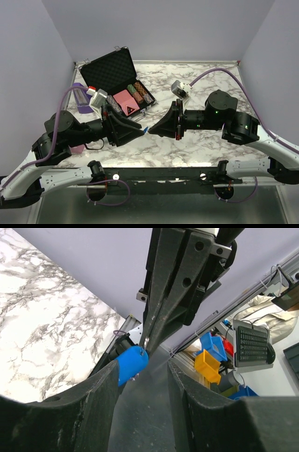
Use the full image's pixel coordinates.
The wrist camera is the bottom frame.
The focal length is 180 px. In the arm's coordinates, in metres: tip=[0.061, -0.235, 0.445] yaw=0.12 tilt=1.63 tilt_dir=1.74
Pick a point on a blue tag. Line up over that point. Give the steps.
Blue tag: at (132, 363)
Going straight down, the gripper lands at: (125, 379)
Error right in the image ≈ -0.002 m
Error up in the image ≈ 0.009 m
Image right, in the arm's axes = (cos(yaw), sin(yaw)) = (cos(0.12), sin(0.12)) = (0.993, 0.120)
Image up, in the arm's axes = (-sin(yaw), cos(yaw)) = (-0.120, 0.993)
Move = error right × image right + error up × image up = -0.002 × (0.993, 0.120) + 0.009 × (-0.120, 0.993) = (-0.003, 0.009) m
Goal = tip + move = (0.061, -0.235) + (-0.003, 0.009) = (0.058, -0.226) m
Length of the move = √((-0.003)² + 0.009²) = 0.009 m
Already lined up (within 0.02 m)? 0.009 < 0.02, so yes
